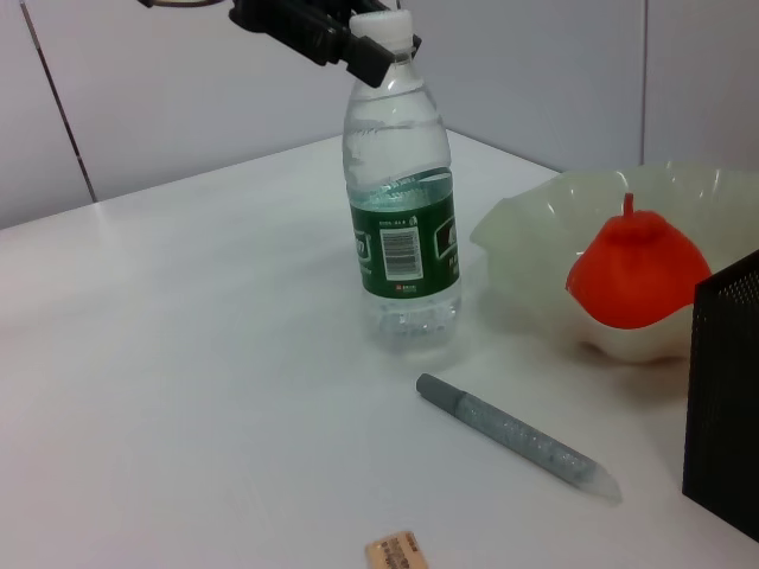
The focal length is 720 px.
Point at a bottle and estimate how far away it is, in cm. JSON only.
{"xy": [396, 151], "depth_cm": 41.3}
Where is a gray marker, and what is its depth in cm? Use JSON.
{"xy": [562, 461], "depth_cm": 34.3}
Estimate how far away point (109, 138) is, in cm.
79.0
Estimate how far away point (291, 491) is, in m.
0.365
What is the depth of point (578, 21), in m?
0.595
